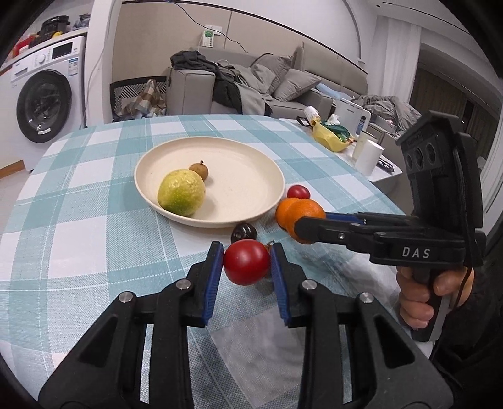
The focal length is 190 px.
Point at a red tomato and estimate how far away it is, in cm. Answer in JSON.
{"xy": [247, 260], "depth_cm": 11.5}
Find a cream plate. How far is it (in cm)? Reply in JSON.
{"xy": [245, 183], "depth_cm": 27.2}
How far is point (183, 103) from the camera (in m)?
0.98
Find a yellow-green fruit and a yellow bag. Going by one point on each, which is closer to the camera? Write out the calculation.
Yellow-green fruit: pixel (182, 191), depth: about 17.5 cm
Yellow bag: pixel (322, 135), depth: about 71.5 cm
Compare the depths: 17.5 < 71.5
Answer: yellow-green fruit
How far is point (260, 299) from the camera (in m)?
0.15
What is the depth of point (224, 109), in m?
1.12
